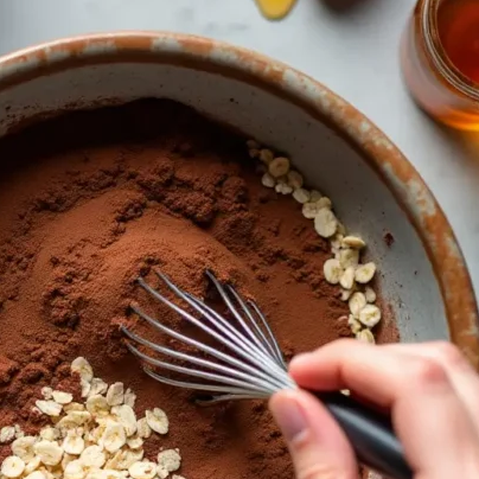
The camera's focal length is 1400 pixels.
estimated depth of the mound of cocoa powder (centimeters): 53.6
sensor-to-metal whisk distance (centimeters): 51.9
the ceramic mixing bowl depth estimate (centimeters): 53.5
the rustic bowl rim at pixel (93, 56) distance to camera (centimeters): 51.4
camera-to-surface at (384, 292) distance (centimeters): 54.5
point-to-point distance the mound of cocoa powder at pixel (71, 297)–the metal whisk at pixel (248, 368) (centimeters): 7.4
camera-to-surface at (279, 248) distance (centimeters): 54.9
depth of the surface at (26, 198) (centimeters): 55.0
